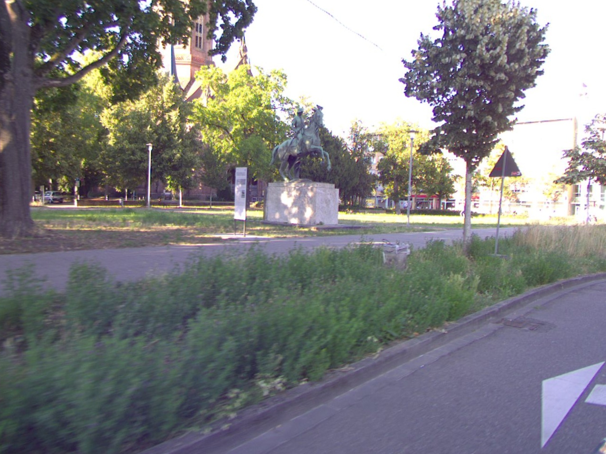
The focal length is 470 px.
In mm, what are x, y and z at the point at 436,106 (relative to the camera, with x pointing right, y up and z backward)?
(3228, 2849, -11825)

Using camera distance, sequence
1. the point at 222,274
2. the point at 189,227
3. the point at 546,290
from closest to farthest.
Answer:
the point at 222,274, the point at 546,290, the point at 189,227

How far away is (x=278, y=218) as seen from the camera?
67.9ft

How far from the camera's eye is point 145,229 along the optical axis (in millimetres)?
14024

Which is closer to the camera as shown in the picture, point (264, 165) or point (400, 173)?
point (264, 165)

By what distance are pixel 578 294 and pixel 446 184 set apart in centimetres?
7740

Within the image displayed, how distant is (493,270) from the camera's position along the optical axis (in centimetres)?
1021

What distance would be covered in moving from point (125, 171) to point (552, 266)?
1429 inches

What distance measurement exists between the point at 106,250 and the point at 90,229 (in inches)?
167

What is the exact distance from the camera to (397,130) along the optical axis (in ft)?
241

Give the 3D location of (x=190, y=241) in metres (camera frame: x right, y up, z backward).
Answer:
(-2.85, -0.36, -11.63)

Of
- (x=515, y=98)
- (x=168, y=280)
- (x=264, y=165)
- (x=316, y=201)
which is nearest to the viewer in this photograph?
(x=168, y=280)

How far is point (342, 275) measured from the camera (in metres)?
7.38

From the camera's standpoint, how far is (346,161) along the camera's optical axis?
62046 mm

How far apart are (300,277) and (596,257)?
10210mm

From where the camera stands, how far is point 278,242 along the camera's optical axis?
1279 centimetres

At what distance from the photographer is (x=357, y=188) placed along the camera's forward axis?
243 ft

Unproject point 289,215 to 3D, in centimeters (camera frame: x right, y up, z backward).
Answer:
(-62, 48, -2028)

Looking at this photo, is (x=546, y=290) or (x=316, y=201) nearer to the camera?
(x=546, y=290)

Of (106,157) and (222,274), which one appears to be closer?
(222,274)

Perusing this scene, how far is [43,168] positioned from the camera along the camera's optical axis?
33.2 meters

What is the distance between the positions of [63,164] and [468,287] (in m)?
33.3

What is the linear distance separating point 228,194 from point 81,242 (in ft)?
199
